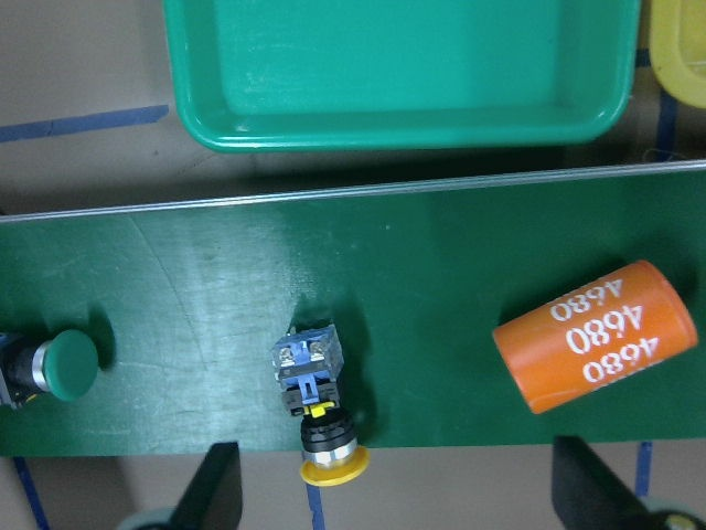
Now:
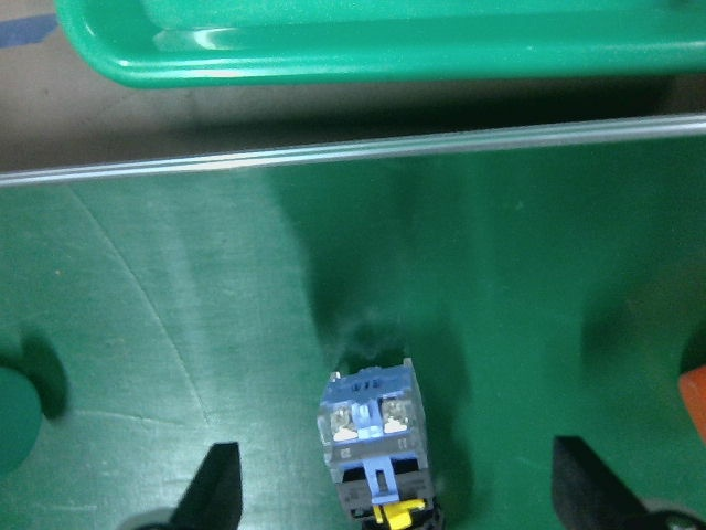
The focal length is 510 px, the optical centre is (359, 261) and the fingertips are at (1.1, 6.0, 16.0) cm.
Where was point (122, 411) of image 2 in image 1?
[151, 362]
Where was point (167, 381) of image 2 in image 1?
[180, 341]
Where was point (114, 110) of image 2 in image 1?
[201, 166]
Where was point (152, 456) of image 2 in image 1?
[169, 394]
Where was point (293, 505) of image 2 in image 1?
[261, 427]
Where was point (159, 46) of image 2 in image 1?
[234, 128]
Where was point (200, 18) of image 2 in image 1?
[260, 110]
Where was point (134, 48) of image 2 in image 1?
[219, 129]
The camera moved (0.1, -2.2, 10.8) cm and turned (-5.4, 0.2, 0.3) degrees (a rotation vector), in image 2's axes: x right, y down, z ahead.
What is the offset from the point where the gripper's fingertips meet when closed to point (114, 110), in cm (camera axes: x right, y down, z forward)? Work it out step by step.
Match in image 1: (201, 166)
Lens distortion: small
With the camera's turn undone = (201, 166) rotated by (5.4, -0.2, -0.3) degrees = (195, 116)
Parallax in x = 195 - 114 = 81 px
Pixels from centre = 195 - 359 = -164 px
Depth = (focal length · move right - pixels from centre · move ahead) / parallax = (510 · 0.1 - (-164) · 10.8) / 81 = (51 - (-1771.2)) / 81 = 1822.2 / 81 = 22.5 cm
Right of the camera = (x - centre x) · depth / focal length = (114 - 359) · 22.5 / 510 = -10.8 cm
Down from the camera = (y - centre y) · depth / focal length = (110 - 261) · 22.5 / 510 = -6.7 cm
Offset = (right, down, depth) - fingertips = (-10.8, -6.7, 22.5) - (1.1, 6.0, 16.0) = (-11.9, -12.7, 6.5) cm
Between the fingers? no
